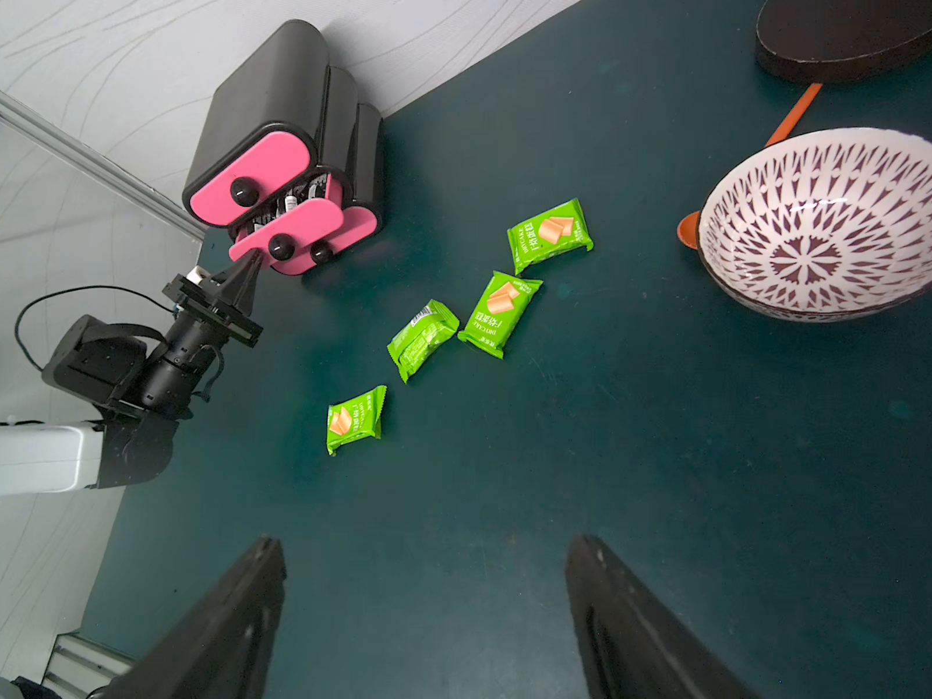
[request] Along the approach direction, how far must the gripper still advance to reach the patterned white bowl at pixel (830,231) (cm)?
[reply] Close to 19.6 cm.
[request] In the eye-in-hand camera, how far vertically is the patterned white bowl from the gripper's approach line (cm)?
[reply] Shift 3.4 cm up to line up.
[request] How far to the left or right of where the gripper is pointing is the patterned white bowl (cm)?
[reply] 26.6 cm right or so.
